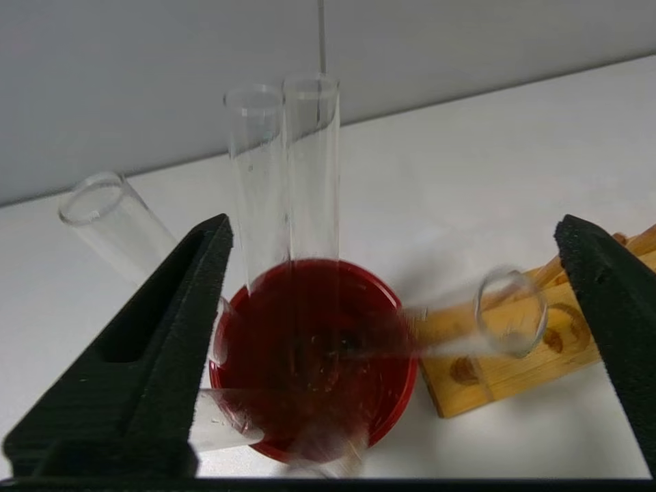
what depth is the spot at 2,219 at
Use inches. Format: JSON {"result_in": 12.3}
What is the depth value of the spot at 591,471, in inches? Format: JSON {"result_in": 9.1}
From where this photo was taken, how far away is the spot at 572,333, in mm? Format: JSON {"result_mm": 183}
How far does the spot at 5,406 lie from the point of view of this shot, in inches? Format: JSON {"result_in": 10.2}
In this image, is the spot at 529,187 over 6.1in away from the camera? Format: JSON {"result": true}
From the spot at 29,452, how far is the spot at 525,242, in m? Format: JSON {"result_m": 0.292}
